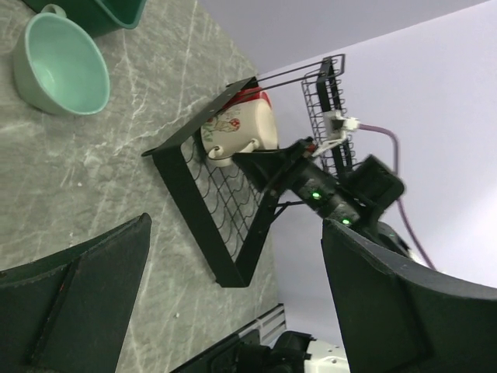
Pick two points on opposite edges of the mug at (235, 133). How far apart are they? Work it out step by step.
Real size ≈ 14.0 cm
Edge pixels: (203, 145), (274, 119)
Size in the image = √((274 - 203)² + (145 - 119)²) = 76 px
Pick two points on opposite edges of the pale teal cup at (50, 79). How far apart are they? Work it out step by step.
Real size ≈ 9.1 cm
Edge pixels: (28, 102), (91, 39)
Size in the image = √((91 - 28)² + (102 - 39)²) = 89 px
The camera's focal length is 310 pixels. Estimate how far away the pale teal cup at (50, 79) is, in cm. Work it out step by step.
Depth = focal length × real size / size in the image = 310 × 9.1 / 89 = 31.7 cm
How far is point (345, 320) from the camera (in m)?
0.113
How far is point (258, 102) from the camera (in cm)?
52.4
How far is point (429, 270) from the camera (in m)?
0.085
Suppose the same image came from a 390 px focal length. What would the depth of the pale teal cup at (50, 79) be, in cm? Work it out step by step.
Depth = focal length × real size / size in the image = 390 × 9.1 / 89 = 39.9 cm
